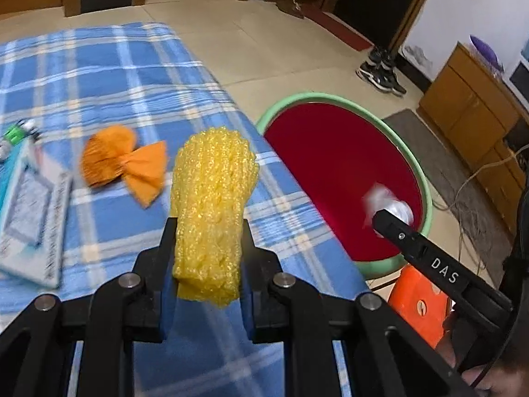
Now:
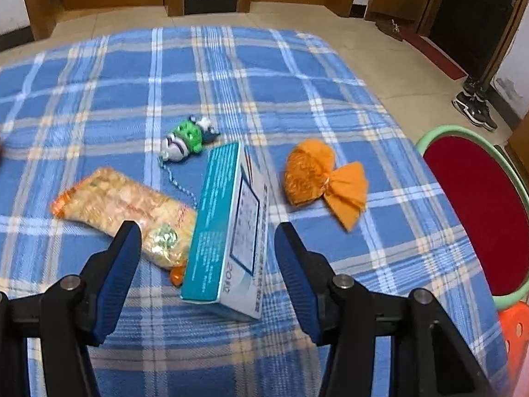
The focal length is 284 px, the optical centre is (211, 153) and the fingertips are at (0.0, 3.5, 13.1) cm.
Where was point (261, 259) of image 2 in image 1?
[53, 235]
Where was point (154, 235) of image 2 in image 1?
out of view
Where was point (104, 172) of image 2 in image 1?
out of view
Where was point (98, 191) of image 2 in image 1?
out of view
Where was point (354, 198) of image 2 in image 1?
[150, 176]
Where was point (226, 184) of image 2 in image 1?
[10, 174]
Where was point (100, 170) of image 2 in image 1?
out of view
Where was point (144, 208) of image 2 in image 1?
out of view
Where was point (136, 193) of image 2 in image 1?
out of view
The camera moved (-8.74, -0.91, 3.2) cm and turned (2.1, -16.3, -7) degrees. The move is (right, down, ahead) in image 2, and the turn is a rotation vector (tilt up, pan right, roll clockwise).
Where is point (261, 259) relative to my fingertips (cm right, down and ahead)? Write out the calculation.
Match in image 1: (53, 235)
Lens distortion: too large to triangulate
Depth by eye ≈ 14.9 cm
Right of the camera ≈ 2.8 cm
Down from the camera ≈ 5.9 cm
From the fingertips = (right, down, depth) − fingertips = (2.8, 5.9, 14.9) − (0.0, 3.5, 13.1) = (2.8, 2.4, 1.8) cm
Between the fingers? no
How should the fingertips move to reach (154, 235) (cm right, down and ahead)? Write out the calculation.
Match in image 1: out of view, so can't triangulate
Depth by eye ≈ 14.8 cm
Right of the camera ≈ -3.1 cm
Down from the camera ≈ 4.4 cm
From the fingertips = (right, down, depth) − fingertips = (-3.1, 4.4, 14.8) − (0.0, 3.5, 13.1) = (-3.1, 0.9, 1.7) cm
Between the fingers? maybe
